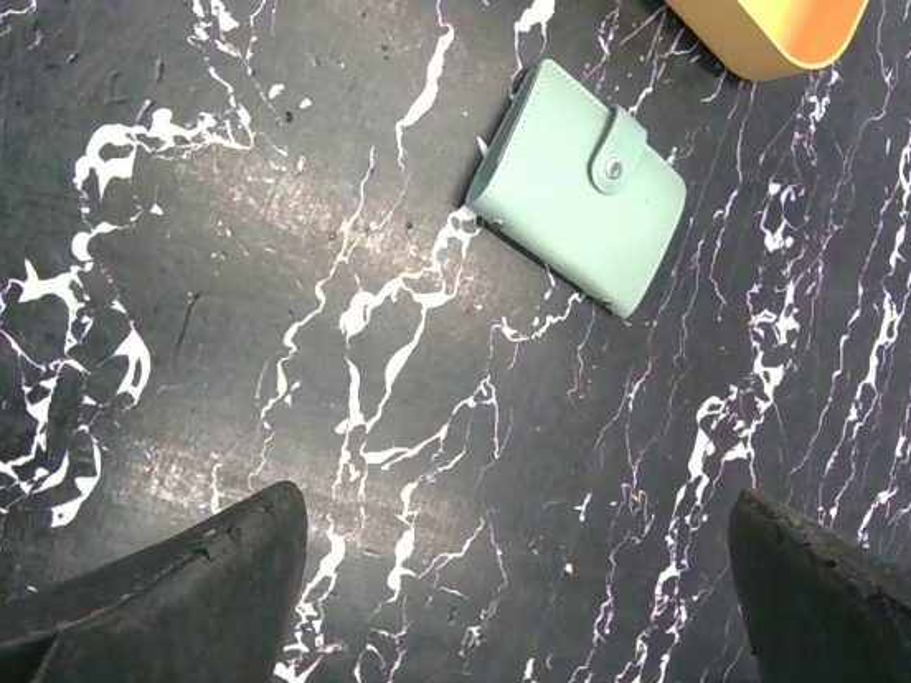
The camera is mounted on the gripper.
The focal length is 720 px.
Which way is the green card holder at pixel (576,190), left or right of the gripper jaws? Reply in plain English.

I'd say right.

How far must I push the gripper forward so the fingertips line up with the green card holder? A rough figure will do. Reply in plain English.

About 207 mm, forward only.

